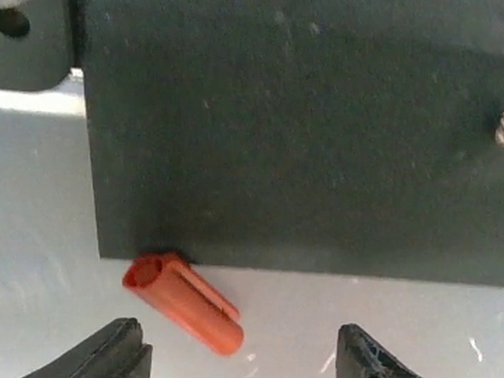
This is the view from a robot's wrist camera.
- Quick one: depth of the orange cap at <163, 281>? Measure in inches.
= 6.2
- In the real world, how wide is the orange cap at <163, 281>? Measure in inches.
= 0.6
